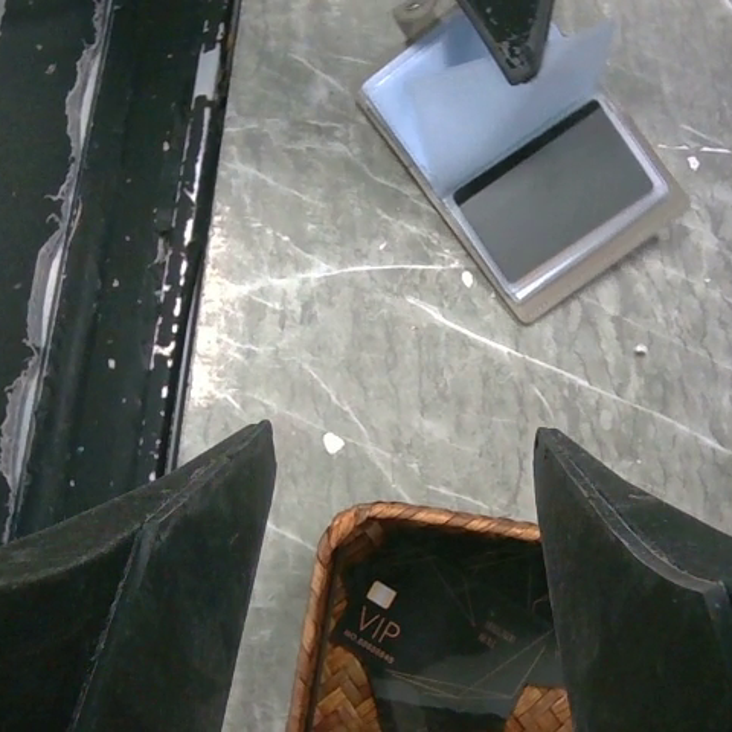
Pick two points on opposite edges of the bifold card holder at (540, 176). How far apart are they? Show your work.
Real size ≈ 10.7 cm
Edge pixels: (427, 194), (604, 65)
Size in pixels = √((604 - 427)² + (194 - 65)²) = 219 px
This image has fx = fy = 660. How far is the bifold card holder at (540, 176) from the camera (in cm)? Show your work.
Depth = focal length · real size / size in pixels = 660 · 10.7 / 219 = 32.2 cm
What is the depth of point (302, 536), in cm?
30.8
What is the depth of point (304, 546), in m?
0.307
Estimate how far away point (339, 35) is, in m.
0.367
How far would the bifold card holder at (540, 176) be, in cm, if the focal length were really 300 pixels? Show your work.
Depth = focal length · real size / size in pixels = 300 · 10.7 / 219 = 14.7 cm
